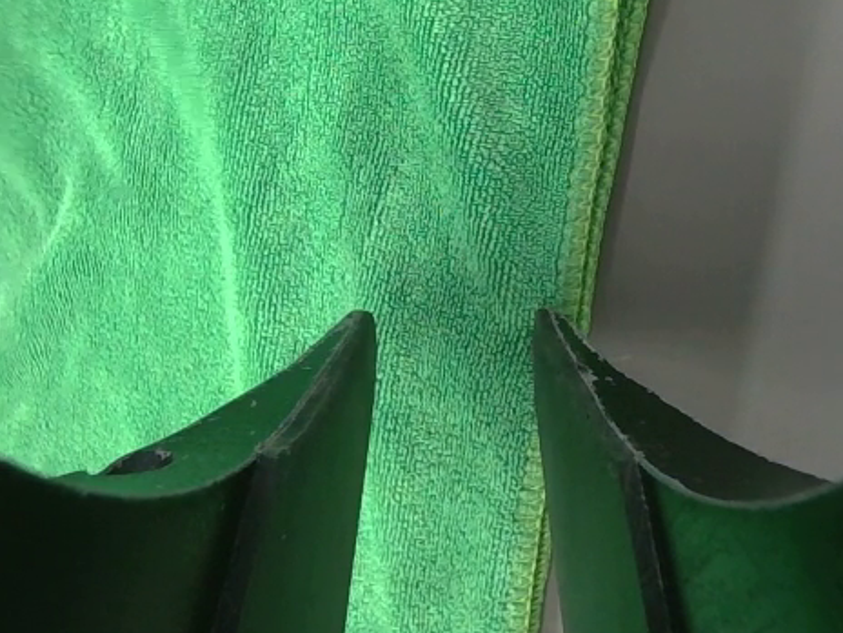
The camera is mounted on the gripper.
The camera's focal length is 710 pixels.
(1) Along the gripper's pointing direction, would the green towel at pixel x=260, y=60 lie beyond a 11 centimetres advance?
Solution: No
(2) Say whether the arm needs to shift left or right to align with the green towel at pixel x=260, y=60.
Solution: Left
